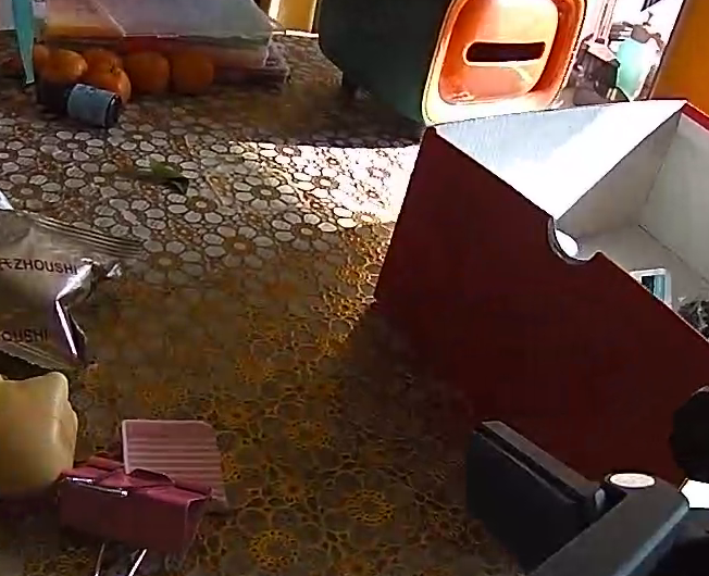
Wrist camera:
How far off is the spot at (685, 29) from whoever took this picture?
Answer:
I'd say 85.0 cm.
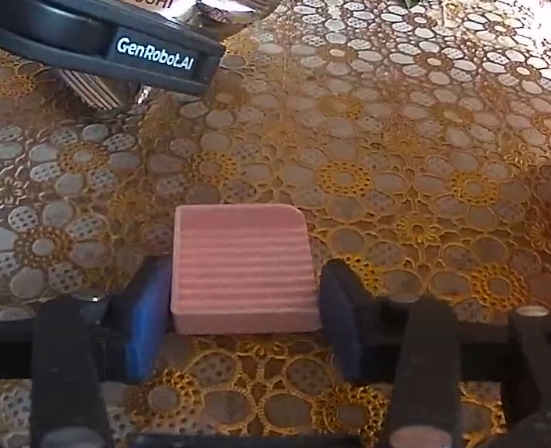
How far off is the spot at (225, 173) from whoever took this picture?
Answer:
I'd say 21.3 cm.
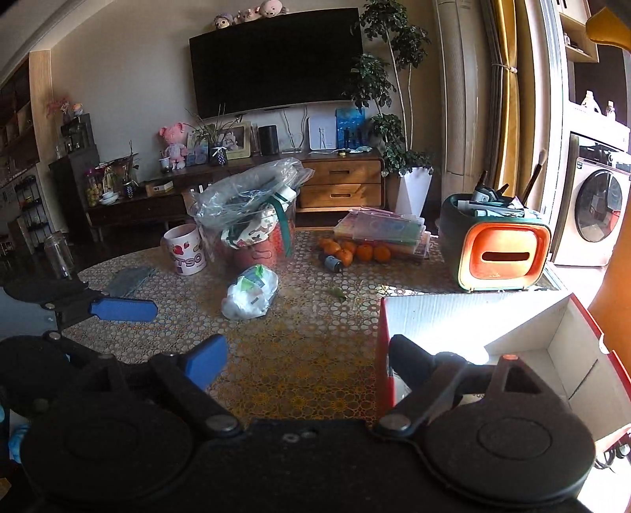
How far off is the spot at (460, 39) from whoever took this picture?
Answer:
I'd say 106.9 cm.
